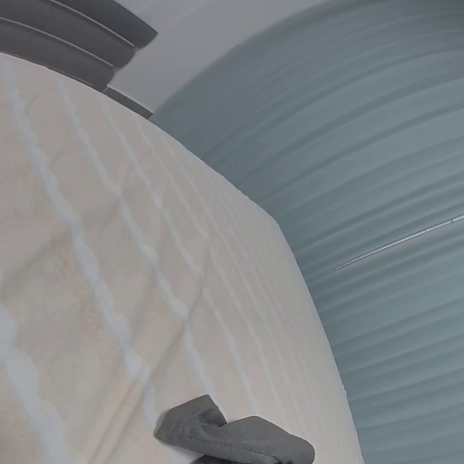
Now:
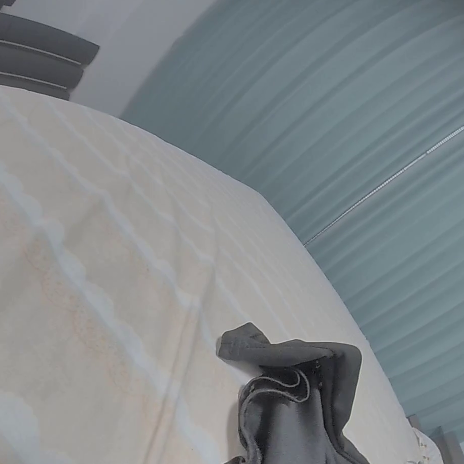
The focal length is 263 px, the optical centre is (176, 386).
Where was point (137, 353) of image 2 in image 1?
[52, 442]
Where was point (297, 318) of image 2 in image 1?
[271, 376]
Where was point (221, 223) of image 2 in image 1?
[216, 259]
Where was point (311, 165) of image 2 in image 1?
[334, 204]
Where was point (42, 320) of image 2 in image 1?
out of view
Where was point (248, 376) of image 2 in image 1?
[185, 458]
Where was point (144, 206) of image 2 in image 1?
[124, 236]
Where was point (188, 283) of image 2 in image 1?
[145, 343]
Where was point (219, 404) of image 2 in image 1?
out of view
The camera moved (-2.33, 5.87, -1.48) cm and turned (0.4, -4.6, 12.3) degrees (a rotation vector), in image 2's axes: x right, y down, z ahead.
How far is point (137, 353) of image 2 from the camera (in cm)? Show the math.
In image 1: (52, 442)
Lens distortion: too large to triangulate
Depth by eye ≈ 14.2 cm
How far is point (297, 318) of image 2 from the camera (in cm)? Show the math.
In image 1: (271, 376)
Lens distortion: too large to triangulate
Depth by eye ≈ 37.3 cm
